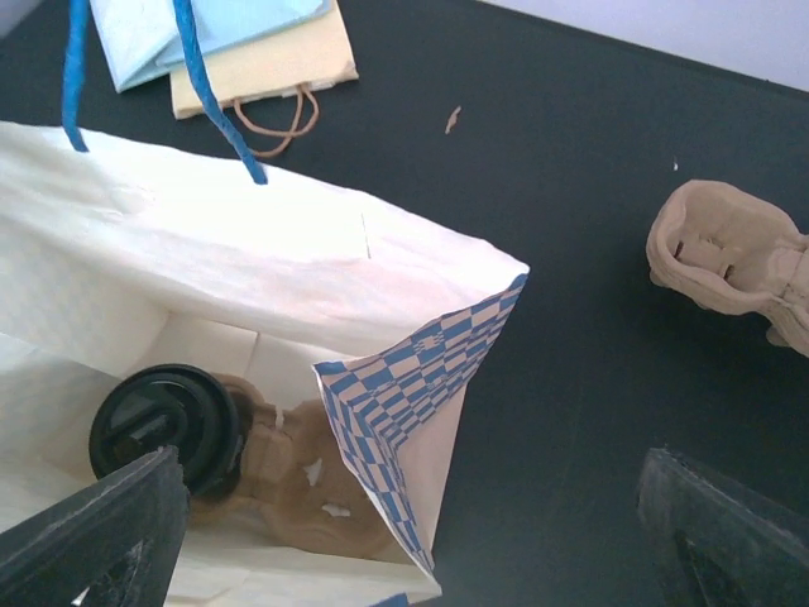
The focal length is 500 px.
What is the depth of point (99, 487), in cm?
7.5
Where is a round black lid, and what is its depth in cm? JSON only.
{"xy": [175, 405], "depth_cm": 30.9}
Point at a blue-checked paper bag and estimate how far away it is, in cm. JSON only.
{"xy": [147, 256], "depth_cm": 27.2}
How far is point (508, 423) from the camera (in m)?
0.411
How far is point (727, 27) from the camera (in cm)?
54.1
